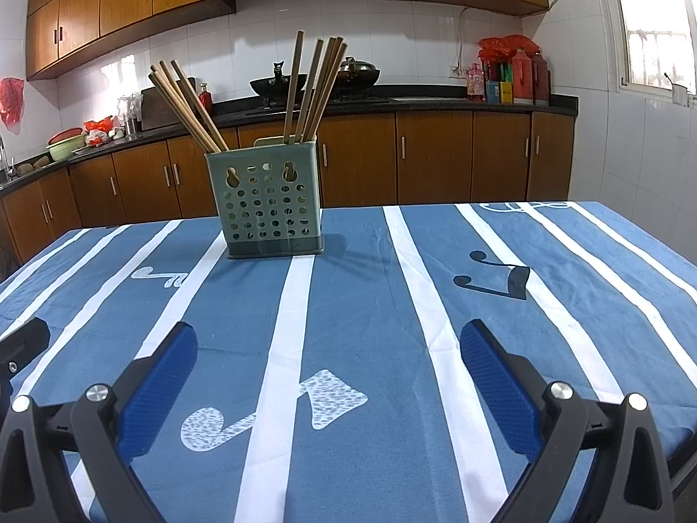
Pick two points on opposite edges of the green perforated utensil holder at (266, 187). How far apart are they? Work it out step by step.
Physical size: about 12.9 cm
Opposite edges: (215, 202), (318, 193)
Apparent size = sqrt((318 - 215)^2 + (202 - 193)^2) = 103 px
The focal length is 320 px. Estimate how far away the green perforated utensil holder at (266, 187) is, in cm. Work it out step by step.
Distance from the camera = focal length * physical size / apparent size = 320 * 12.9 / 103 = 40.1 cm
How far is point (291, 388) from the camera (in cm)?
21.8
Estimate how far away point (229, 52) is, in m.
1.736
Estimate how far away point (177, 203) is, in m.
1.552
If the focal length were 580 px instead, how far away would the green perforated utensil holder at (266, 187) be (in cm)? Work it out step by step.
Distance from the camera = focal length * physical size / apparent size = 580 * 12.9 / 103 = 72.6 cm
